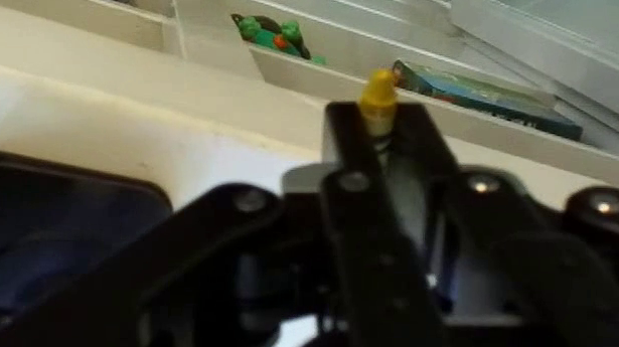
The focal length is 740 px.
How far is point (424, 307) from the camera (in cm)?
8.9
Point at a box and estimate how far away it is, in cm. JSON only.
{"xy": [476, 91], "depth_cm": 85.8}
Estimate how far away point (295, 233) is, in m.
0.122
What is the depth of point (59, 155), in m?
0.195
